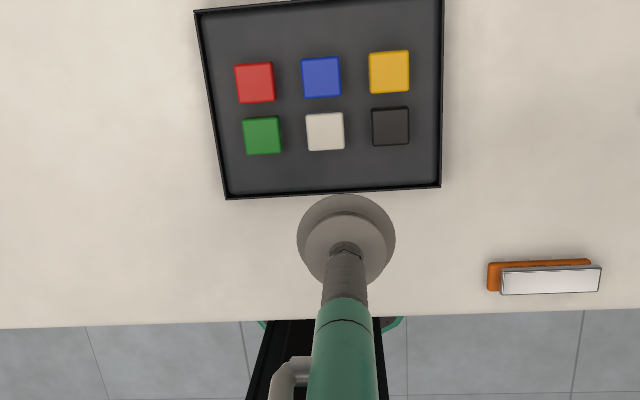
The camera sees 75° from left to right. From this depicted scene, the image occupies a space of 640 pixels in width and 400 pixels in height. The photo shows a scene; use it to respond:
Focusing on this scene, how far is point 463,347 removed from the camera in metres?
1.505

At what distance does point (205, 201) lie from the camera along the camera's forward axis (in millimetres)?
470

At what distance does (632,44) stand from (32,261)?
0.692 metres

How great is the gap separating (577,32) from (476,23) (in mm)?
94

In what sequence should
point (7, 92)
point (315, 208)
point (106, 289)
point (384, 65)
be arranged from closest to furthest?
1. point (315, 208)
2. point (384, 65)
3. point (7, 92)
4. point (106, 289)

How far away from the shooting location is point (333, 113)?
392 mm

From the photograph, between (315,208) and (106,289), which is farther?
(106,289)

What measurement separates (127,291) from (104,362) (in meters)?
1.369

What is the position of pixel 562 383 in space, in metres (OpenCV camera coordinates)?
(0.892, 0.675, 1.533)

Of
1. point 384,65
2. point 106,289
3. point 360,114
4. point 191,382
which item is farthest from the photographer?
point 191,382

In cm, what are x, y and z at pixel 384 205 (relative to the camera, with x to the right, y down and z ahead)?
(7.1, 0.6, 45.9)

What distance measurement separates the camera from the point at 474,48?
0.398 metres

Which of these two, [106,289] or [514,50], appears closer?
[514,50]

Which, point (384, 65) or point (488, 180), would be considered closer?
point (384, 65)

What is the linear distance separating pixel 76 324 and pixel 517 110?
58.6 centimetres

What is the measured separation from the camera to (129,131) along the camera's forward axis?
0.448 metres

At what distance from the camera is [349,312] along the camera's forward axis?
12.2cm

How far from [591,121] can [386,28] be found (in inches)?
8.94

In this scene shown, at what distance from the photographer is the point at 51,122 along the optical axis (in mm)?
449

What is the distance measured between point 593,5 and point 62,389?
2.074 meters

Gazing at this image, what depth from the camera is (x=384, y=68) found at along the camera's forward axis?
1.229 ft

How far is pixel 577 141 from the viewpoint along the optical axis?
42.3 centimetres

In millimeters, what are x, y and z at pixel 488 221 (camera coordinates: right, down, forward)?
(185, 24, 458)
